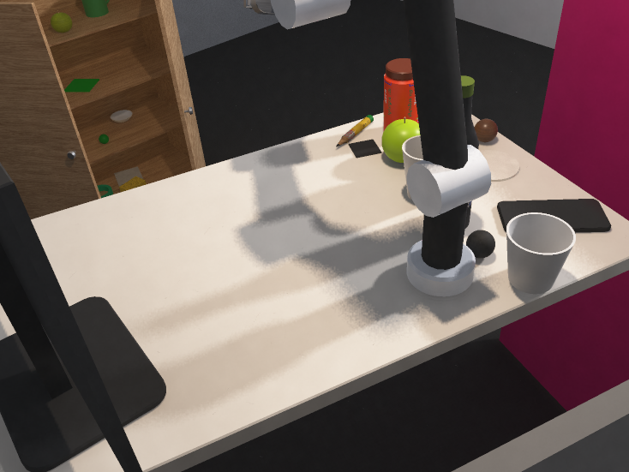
From the viewpoint, the marker at (356, 129) is farther than the ball at (481, 243) by approximately 29.2 centimeters.
The depth at the cup at (540, 239) is 84.3 centimeters.
The estimated depth of the monitor at (5, 365) from the camera is 77.4 centimeters.
Of the surface at (104, 338) and the surface at (272, 141), the more distant from the viewpoint is the surface at (272, 141).
